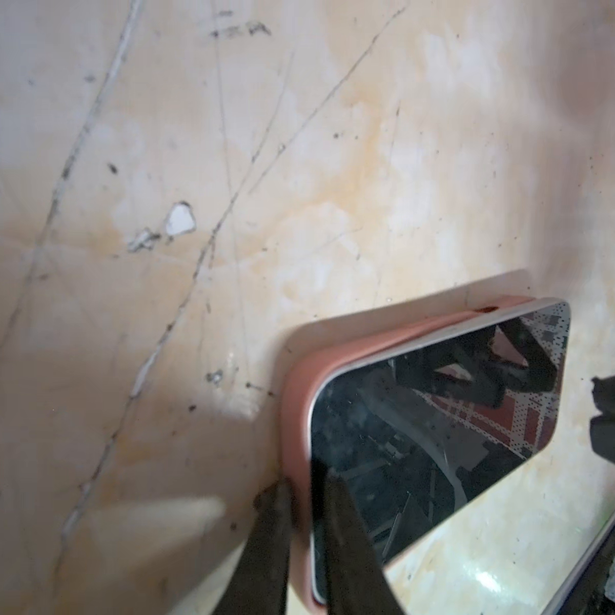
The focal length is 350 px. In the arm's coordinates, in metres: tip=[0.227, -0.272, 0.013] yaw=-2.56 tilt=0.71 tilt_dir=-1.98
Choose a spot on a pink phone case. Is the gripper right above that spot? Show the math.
Pink phone case: pixel (294, 426)
Spot straight below the gripper: (303, 504)
Offset right in the picture: about -0.002 m
Offset up in the picture: about 0.021 m
Picture right, in the arm's axes = (cos(yaw), sin(yaw)) = (cos(-2.56), sin(-2.56)) = (-0.836, -0.549)
Picture up, in the arm's axes = (-sin(yaw), cos(yaw)) = (0.549, -0.836)
Move = offset right * picture right + offset up * picture up = -0.002 * (-0.836, -0.549) + 0.021 * (0.549, -0.836) = (0.013, -0.016) m
Goal = tip + move = (0.227, -0.272) + (0.013, -0.016) = (0.240, -0.288) m
Distance to move = sqrt(0.013^2 + (-0.016)^2) = 0.021 m
Lined up (within 0.02 m)? 0.021 >= 0.02, so no
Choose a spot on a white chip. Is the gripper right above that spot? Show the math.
White chip: pixel (179, 219)
Spot straight below the gripper: (303, 504)
Offset right in the picture: about -0.028 m
Offset up in the picture: about 0.070 m
Picture right, in the arm's axes = (cos(yaw), sin(yaw)) = (cos(-2.56), sin(-2.56)) = (-0.836, -0.549)
Picture up, in the arm's axes = (-sin(yaw), cos(yaw)) = (0.549, -0.836)
Move = offset right * picture right + offset up * picture up = -0.028 * (-0.836, -0.549) + 0.070 * (0.549, -0.836) = (0.062, -0.043) m
Goal = tip + move = (0.227, -0.272) + (0.062, -0.043) = (0.289, -0.315) m
Distance to move = sqrt(0.062^2 + (-0.043)^2) = 0.075 m
Lined up (within 0.02 m)? 0.075 >= 0.02, so no
